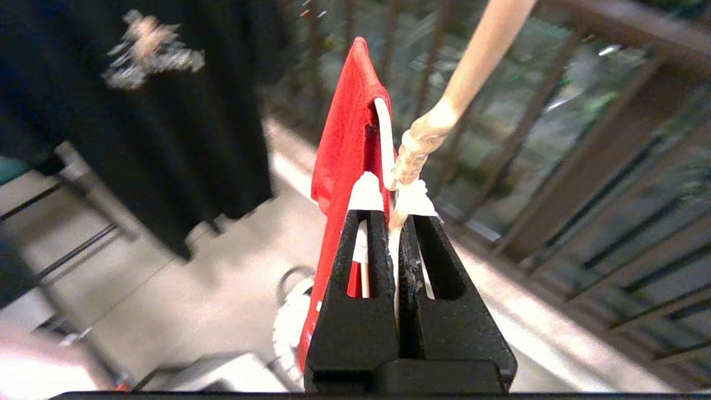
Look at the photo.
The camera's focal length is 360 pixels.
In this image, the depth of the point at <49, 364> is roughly 36.3 cm.
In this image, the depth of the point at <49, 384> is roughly 35.7 cm.
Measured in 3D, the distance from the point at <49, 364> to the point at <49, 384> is 1.8 cm.
